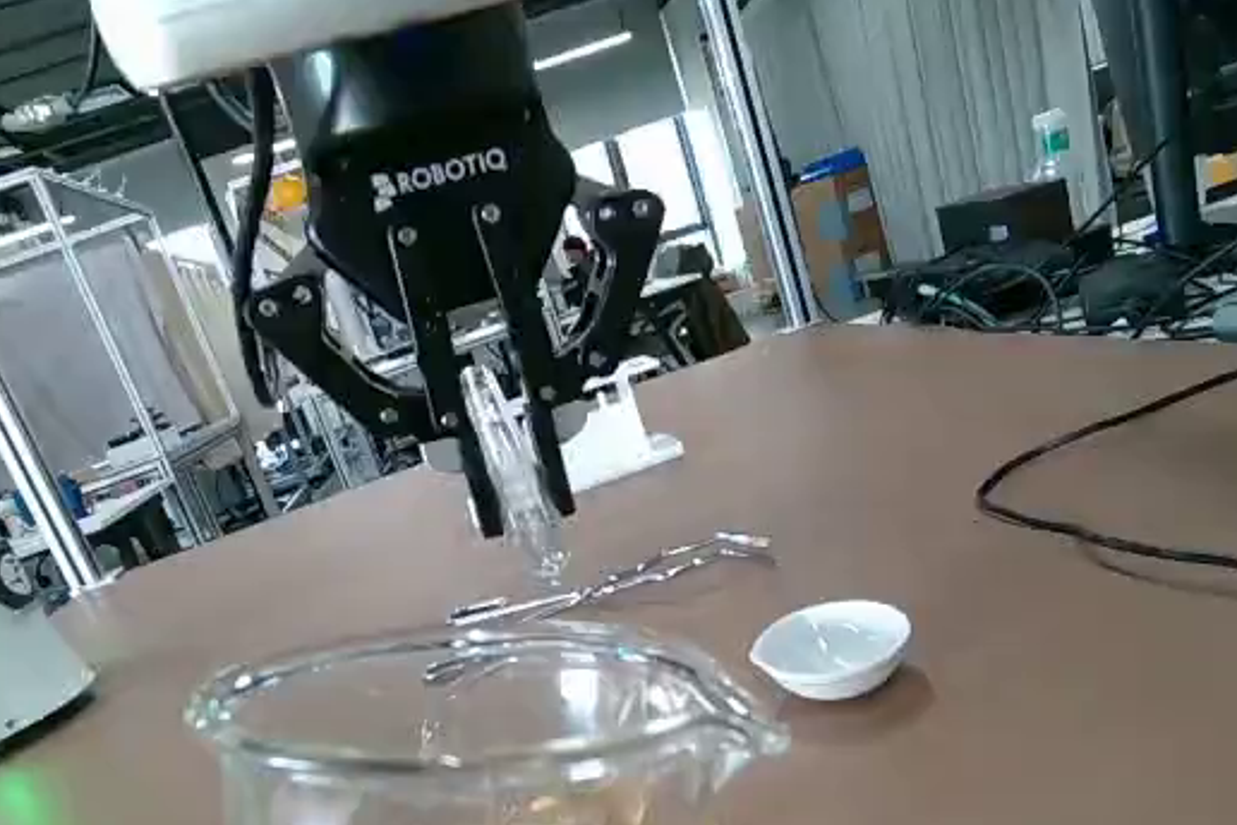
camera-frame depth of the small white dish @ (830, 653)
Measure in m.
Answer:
It's about 0.404 m away.
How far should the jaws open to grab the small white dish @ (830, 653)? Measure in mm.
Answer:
Maybe 66 mm.
